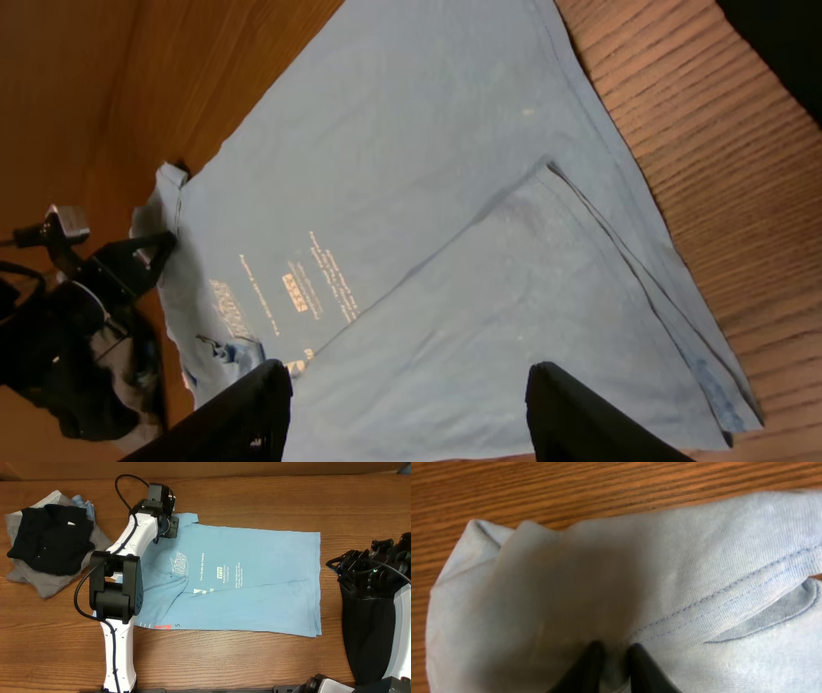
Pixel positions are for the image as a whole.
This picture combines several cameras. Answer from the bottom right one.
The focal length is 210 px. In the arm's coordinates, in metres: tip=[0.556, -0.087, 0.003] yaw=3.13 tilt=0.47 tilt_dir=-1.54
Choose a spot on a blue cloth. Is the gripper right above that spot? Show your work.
Blue cloth: at (668, 558)
Where the gripper would land: (615, 651)
Error right in the picture ~ 0.024 m
Error up in the picture ~ 0.042 m
Picture right, in the arm's axes = (cos(yaw), sin(yaw)) = (cos(3.13), sin(3.13)) = (-1.000, 0.012)
Picture up, in the arm's axes = (-sin(yaw), cos(yaw)) = (-0.012, -1.000)
Move = error right * picture right + error up * picture up = 0.024 * (-1.000, 0.012) + 0.042 * (-0.012, -1.000) = (-0.025, -0.042) m
Target = tip + move = (0.556, -0.087) + (-0.025, -0.042) = (0.531, -0.129) m
Length of the move = sqrt((-0.025)**2 + (-0.042)**2) = 0.049 m
Lined up (within 0.02 m)? 0.049 >= 0.02, so no
